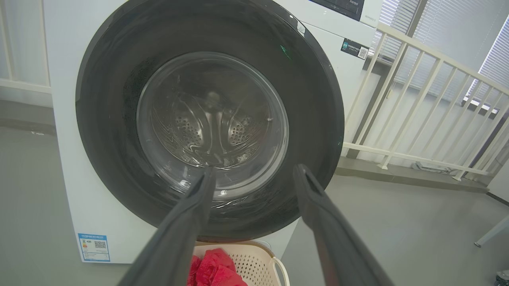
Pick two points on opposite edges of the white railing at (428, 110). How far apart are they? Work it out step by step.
True size ≈ 85.4 cm
Edge pixels: (404, 159), (454, 60)
Apparent size = √((454 - 404)² + (159 - 60)²) = 111 px
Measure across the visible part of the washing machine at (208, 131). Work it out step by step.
True size ≈ 53.6 cm
Edge pixels: (57, 131), (343, 131)
Apparent size = 343 - 57 = 286 px
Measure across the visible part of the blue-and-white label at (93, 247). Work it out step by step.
True size ≈ 6.8 cm
Edge pixels: (80, 247), (107, 247)
Apparent size = 107 - 80 = 27 px
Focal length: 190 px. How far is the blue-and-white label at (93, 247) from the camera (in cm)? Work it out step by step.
Depth = focal length · true size / apparent size = 190 · 6.8 / 27 = 47.9 cm
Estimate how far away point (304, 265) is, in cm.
67.5
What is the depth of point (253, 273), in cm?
56.4
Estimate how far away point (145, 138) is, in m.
0.407
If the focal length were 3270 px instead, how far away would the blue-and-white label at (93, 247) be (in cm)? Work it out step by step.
Depth = focal length · true size / apparent size = 3270 · 6.8 / 27 = 823.6 cm
